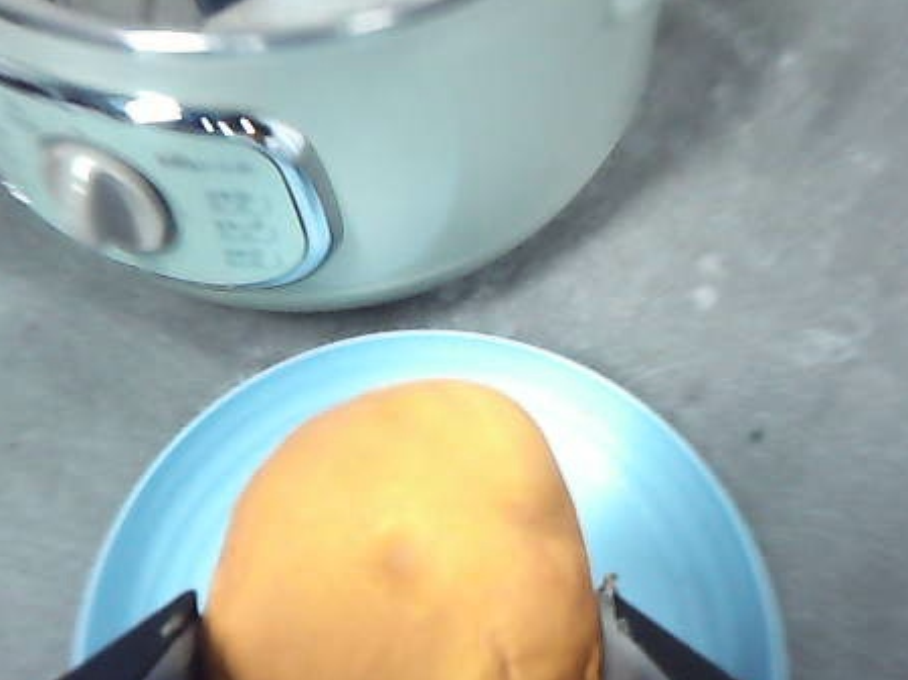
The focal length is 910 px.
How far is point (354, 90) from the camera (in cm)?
23.0
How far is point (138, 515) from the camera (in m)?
0.288
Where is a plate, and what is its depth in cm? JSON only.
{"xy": [662, 525], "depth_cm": 28.6}
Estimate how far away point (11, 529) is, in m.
0.313
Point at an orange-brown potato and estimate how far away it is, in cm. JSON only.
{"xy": [403, 616], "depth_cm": 10.4}
